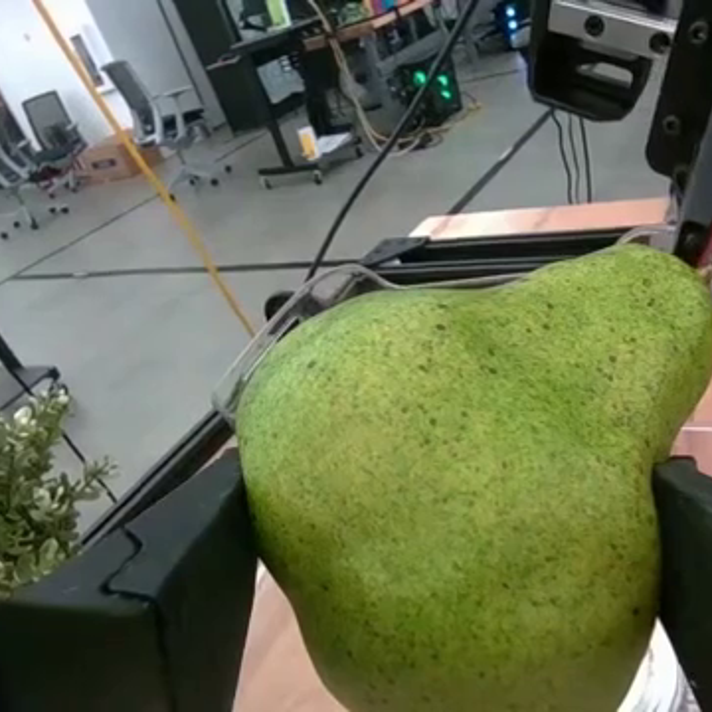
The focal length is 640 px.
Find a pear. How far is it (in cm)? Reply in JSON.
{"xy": [475, 493], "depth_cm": 8.4}
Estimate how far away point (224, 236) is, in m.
4.06
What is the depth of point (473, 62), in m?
5.81
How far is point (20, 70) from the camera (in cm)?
520.1
